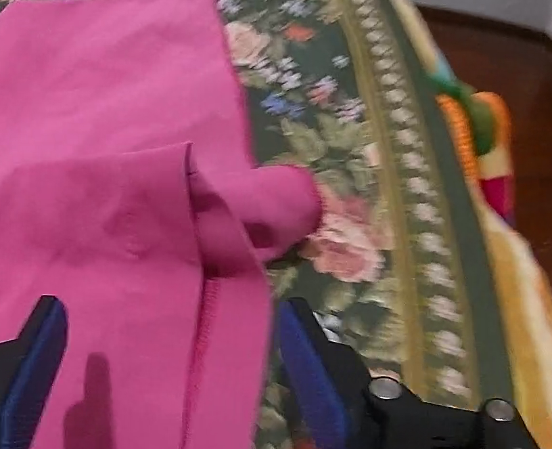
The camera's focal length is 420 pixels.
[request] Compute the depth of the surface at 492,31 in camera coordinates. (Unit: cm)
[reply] 169.0 centimeters.
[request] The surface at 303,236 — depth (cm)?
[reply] 18.4 centimeters.
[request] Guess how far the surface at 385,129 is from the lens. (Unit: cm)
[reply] 26.2 centimeters.
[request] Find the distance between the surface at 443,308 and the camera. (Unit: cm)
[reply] 19.7 centimeters.
